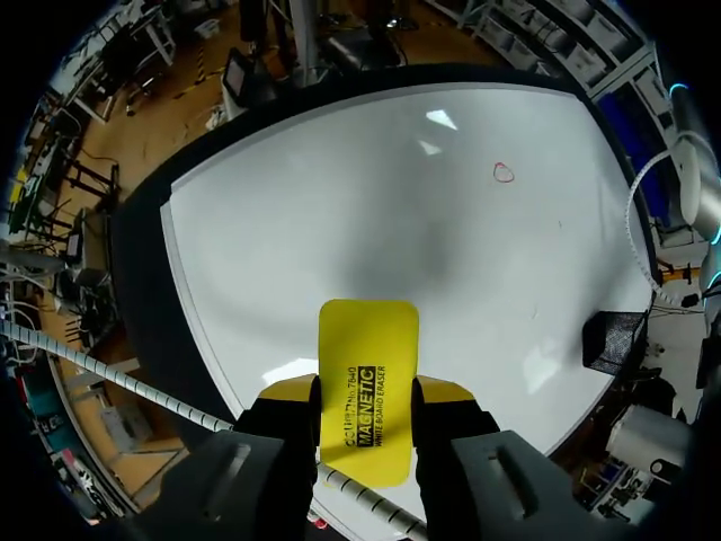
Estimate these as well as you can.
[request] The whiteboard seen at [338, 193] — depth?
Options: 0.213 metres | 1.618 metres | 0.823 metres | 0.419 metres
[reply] 0.213 metres
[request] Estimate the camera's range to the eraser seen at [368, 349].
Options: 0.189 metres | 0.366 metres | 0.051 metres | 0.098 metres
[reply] 0.098 metres
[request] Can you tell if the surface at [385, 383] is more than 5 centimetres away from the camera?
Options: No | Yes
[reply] Yes
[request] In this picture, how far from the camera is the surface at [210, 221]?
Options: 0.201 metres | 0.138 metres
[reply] 0.201 metres
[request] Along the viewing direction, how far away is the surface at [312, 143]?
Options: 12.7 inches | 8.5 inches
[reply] 8.5 inches
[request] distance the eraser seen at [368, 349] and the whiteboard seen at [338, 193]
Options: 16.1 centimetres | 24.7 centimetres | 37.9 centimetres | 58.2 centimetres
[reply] 16.1 centimetres
